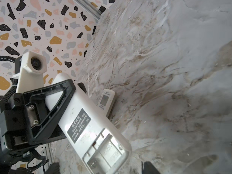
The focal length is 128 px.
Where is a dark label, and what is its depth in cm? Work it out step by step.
Position in the image: (79, 125)
Edge pixels: (70, 138), (87, 113)
Size in pixels = sqrt((87 - 70)**2 + (138 - 113)**2) = 30 px
Real size ~ 3.6 cm
Distance = focal length * real size / size in pixels = 128 * 3.6 / 30 = 15.4 cm
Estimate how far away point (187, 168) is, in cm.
14.6
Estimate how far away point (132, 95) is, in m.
0.265
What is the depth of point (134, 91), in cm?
26.6
